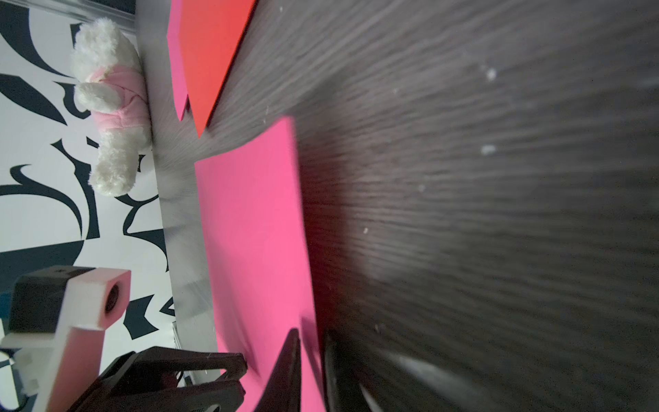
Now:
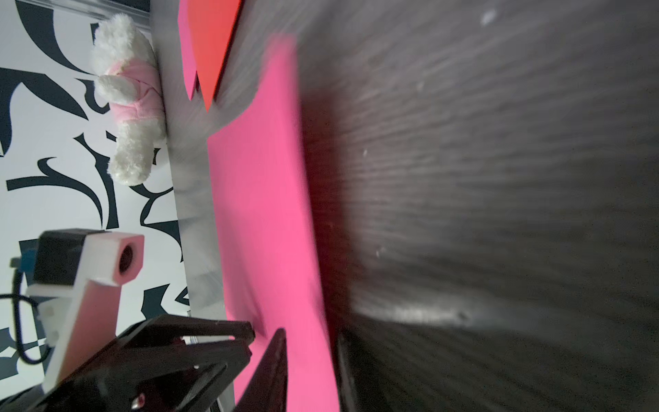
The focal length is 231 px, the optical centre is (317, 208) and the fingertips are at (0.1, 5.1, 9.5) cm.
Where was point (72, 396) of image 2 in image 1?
out of view
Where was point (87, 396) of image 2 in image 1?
out of view
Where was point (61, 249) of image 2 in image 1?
[40, 295]
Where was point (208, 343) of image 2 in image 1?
[200, 386]
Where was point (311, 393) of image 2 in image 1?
out of view
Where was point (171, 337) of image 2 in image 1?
[160, 373]
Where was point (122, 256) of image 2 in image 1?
[108, 298]
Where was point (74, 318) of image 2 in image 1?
[57, 368]
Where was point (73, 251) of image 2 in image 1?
[53, 296]
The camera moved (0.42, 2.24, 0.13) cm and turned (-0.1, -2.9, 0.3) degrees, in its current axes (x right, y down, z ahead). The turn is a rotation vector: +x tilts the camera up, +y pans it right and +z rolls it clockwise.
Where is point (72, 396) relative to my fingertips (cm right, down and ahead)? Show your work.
Match in image 1: out of view, so can't triangulate
Estimated depth ~ 12.7 cm
Right of the camera ~ -13.6 cm
Down from the camera ~ 9.7 cm
Offset = (right, down, depth) - fingertips = (-13.6, 9.7, 12.7) - (0.1, 5.1, 9.5) = (-13.7, 4.6, 3.2) cm
Between the fingers? no
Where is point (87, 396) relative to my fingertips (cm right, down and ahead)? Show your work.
Match in image 1: out of view, so can't triangulate
Estimated depth ~ 12.8 cm
Right of the camera ~ -12.8 cm
Down from the camera ~ 9.8 cm
Offset = (right, down, depth) - fingertips = (-12.8, 9.8, 12.8) - (0.1, 5.1, 9.5) = (-12.9, 4.7, 3.3) cm
Between the fingers? no
